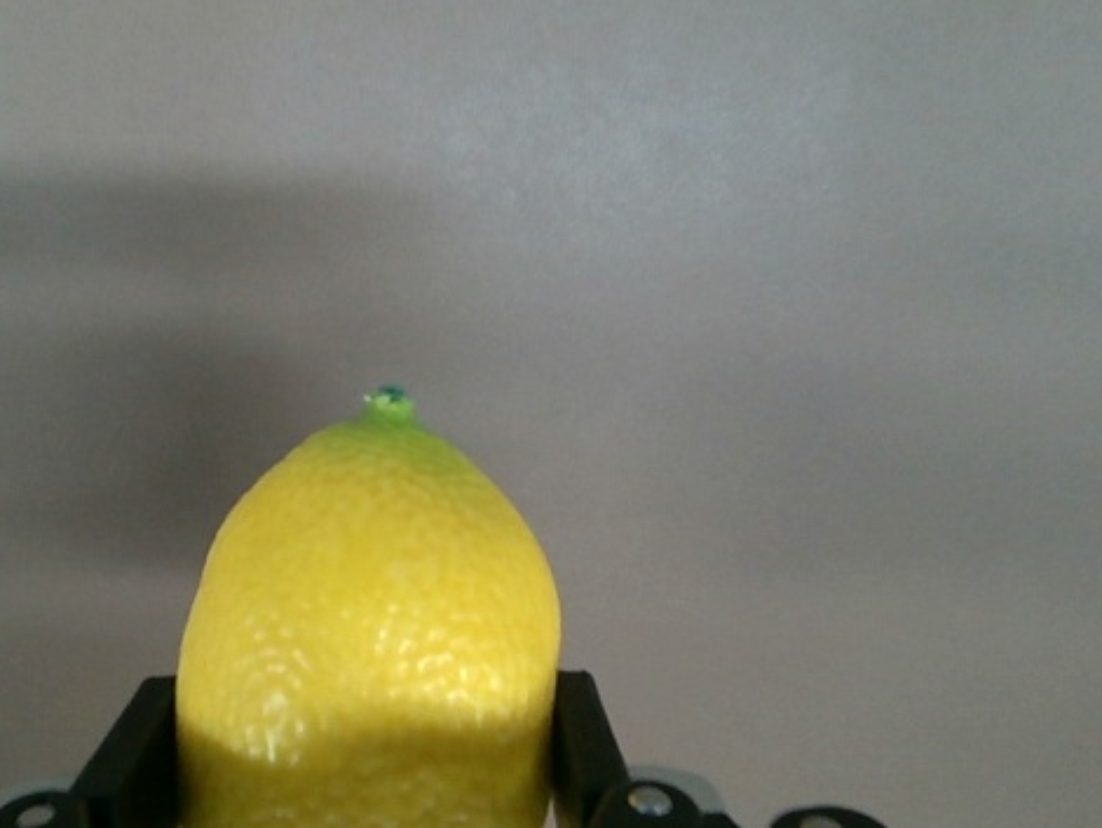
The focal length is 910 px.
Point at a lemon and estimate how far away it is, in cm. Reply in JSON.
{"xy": [366, 672], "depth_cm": 11.9}
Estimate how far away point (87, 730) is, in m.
0.35
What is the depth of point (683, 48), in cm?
31.1
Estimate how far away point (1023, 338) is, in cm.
33.5
